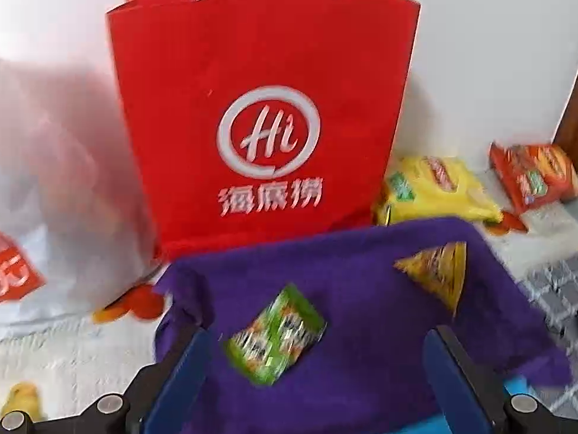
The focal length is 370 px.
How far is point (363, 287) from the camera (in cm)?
36.5
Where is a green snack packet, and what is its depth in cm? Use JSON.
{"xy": [288, 325], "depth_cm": 27.8}
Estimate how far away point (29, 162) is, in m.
0.20
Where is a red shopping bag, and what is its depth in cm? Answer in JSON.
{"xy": [262, 95], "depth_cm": 25.9}
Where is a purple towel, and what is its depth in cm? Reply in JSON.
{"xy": [360, 384], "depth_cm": 28.9}
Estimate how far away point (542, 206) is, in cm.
50.8
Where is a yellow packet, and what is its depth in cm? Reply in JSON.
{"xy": [439, 269], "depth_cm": 34.2}
